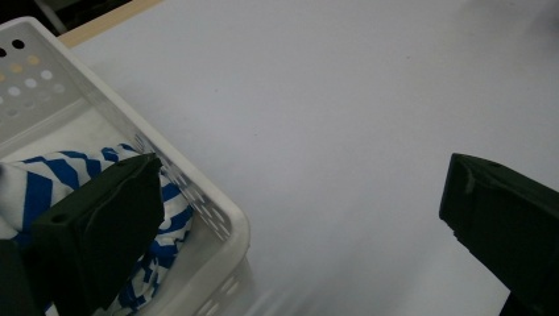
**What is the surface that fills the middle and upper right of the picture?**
A pale tabletop

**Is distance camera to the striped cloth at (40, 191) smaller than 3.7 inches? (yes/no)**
No

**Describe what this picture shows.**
Two dark gripper fingers are open above a pale tabletop, with a white plastic basket on the left holding a blue and white striped cloth.

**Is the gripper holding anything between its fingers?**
No, nothing

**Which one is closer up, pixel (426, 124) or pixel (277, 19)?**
Pixel (426, 124)

